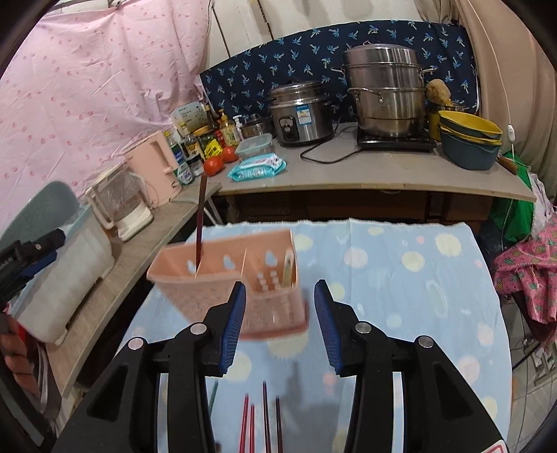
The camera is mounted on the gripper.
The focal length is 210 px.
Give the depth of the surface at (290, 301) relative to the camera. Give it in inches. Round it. 10 inches
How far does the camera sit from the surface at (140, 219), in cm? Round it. 60 centimetres
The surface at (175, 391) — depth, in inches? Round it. 2 inches
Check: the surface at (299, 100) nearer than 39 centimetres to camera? no
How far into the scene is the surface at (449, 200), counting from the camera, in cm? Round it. 53 centimetres
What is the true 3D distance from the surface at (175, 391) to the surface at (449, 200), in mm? 775 millimetres
